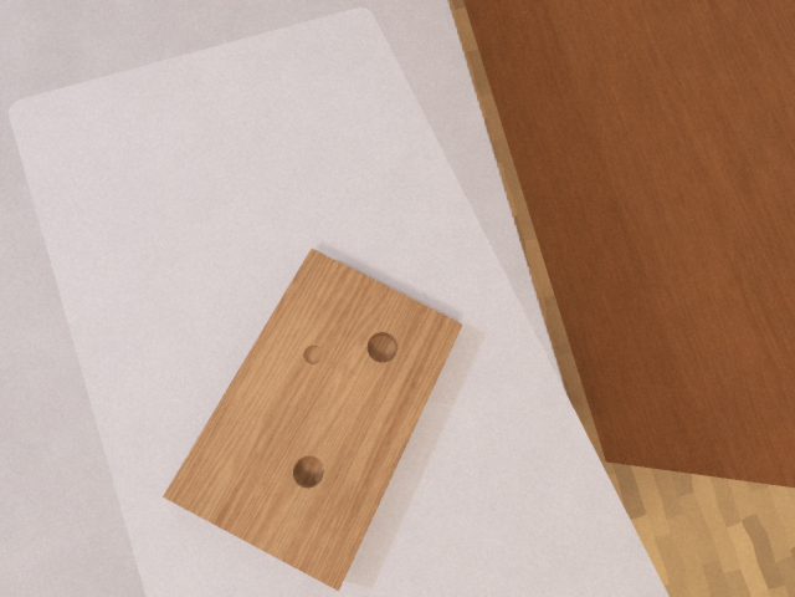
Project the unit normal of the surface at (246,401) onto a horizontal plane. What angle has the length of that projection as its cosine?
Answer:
about 90 degrees
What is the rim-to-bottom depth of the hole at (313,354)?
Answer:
about 4 mm
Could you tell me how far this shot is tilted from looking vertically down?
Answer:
about 16 degrees
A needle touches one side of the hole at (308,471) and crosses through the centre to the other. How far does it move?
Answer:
about 20 mm
